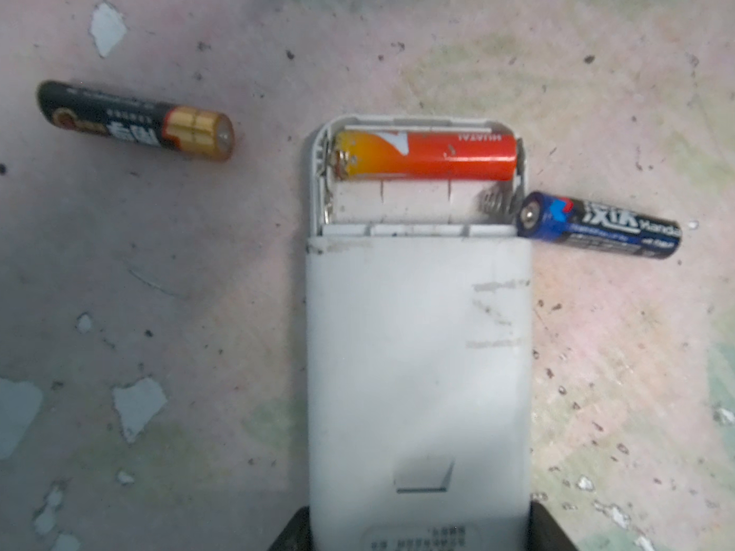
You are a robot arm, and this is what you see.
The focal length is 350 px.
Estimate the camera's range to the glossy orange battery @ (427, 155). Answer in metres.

0.091 metres or so.

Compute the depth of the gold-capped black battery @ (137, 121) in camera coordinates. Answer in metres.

0.086 metres from the camera.

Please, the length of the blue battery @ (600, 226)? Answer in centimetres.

close to 4.3 centimetres

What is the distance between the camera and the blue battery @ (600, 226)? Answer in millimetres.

Maybe 90 millimetres.

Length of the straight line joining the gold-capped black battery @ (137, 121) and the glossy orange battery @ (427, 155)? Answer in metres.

My estimate is 0.071 metres.

